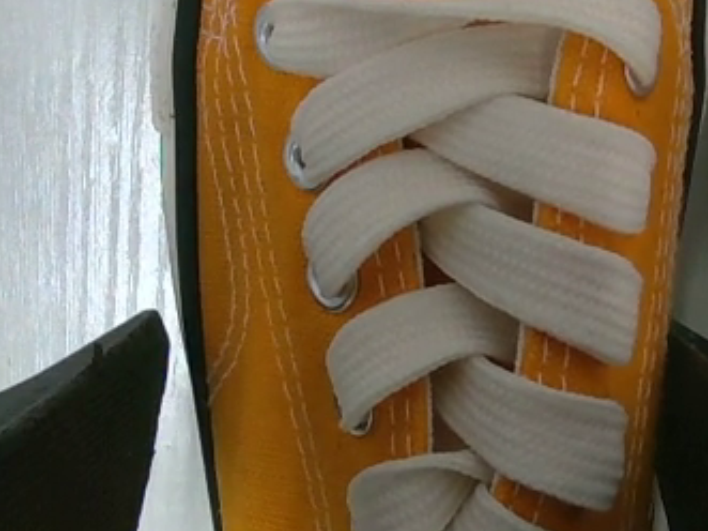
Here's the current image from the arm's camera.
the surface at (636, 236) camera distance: 9.7 cm
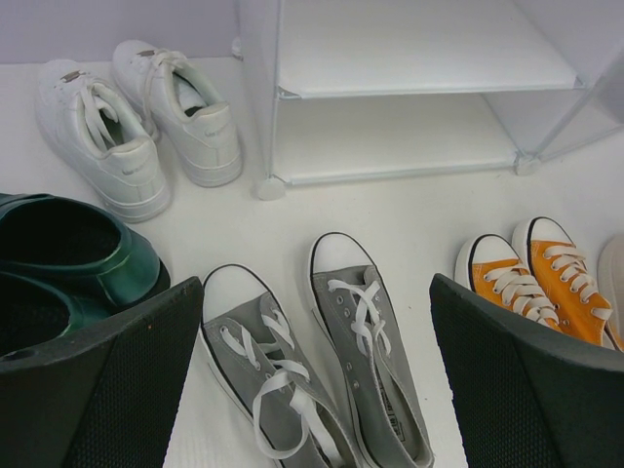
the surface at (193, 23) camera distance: 58.6 cm
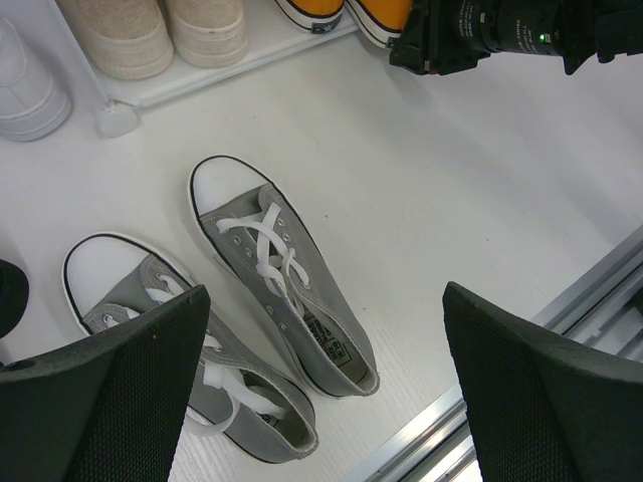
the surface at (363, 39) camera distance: 48.8 cm
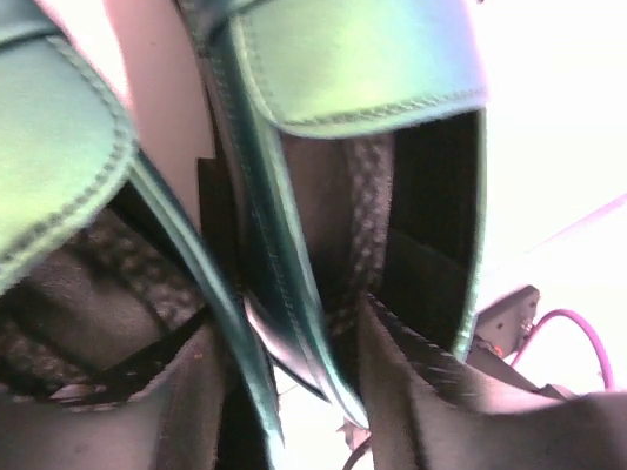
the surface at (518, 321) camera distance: 39.9 cm
